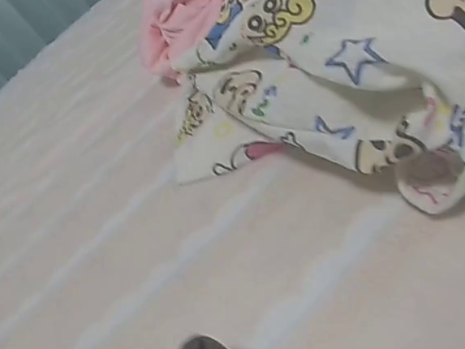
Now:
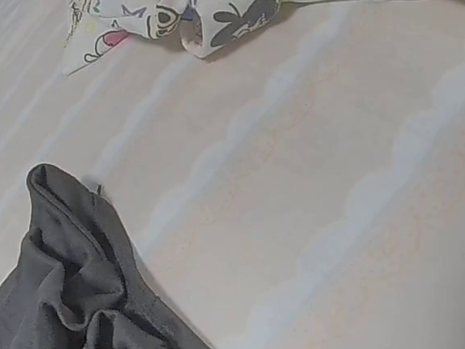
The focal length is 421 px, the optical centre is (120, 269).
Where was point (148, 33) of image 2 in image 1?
[352, 162]
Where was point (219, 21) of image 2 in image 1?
out of view
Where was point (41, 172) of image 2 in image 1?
out of view
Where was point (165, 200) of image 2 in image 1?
out of view
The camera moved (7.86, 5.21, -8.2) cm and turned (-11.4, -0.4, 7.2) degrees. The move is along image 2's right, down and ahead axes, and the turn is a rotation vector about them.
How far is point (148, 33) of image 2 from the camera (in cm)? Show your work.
In image 1: (352, 162)
Lens distortion: too large to triangulate
Estimated depth ≈ 23.6 cm
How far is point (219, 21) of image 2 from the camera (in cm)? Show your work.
In image 1: out of view, so can't triangulate
Estimated depth ≈ 19.7 cm
